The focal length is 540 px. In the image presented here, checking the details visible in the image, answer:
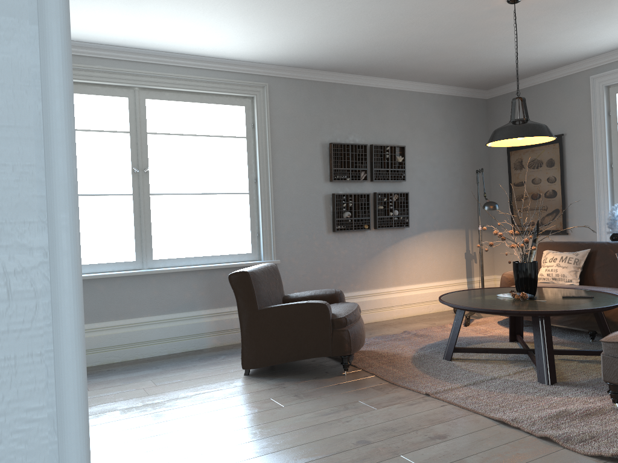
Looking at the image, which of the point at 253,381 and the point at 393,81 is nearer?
the point at 253,381

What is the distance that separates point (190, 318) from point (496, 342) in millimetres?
2755

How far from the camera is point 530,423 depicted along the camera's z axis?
9.11ft

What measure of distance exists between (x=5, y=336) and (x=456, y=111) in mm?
6952

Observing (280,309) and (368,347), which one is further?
(368,347)

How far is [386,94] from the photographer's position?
20.2 feet

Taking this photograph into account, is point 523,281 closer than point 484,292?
Yes

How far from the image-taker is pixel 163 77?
489 cm

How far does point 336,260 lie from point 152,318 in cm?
202

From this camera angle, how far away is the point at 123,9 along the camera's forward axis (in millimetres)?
3898

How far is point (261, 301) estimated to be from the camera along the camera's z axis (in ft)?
13.2

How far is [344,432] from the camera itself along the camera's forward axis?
2831 millimetres

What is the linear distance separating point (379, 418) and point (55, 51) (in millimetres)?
3073

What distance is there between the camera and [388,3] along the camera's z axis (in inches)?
158

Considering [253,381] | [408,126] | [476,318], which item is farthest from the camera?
[408,126]

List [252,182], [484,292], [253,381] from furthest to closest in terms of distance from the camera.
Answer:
[252,182] > [484,292] > [253,381]

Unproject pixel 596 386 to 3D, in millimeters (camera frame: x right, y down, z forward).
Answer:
(1806, 998, 3360)

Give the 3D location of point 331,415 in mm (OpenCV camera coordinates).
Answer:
(131, 1085, 3100)

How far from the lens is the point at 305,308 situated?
3884mm

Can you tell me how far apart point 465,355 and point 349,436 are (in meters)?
1.82

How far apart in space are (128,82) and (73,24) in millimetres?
719

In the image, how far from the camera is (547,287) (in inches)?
180

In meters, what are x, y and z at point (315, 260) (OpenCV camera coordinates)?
(0.07, 0.34, 5.66)
